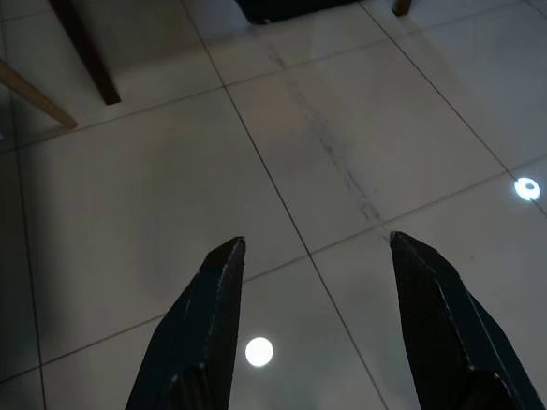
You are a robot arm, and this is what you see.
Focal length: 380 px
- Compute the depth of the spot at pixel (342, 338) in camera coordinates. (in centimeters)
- approximately 73.6 centimeters
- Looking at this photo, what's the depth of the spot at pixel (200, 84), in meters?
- approximately 1.049 meters
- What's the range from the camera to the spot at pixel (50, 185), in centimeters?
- approximately 90.1 centimeters
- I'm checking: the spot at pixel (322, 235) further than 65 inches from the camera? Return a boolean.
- false
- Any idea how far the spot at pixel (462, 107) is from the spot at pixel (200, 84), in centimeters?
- approximately 70.8 centimeters
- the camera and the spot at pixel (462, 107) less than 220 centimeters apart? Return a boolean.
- true
